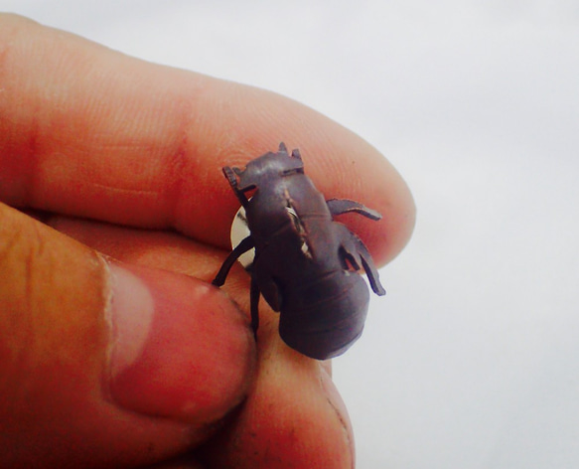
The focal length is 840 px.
Range to the dark purple insect figurine (cm)? No need to be exact. Return JSON. -> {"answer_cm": 9}
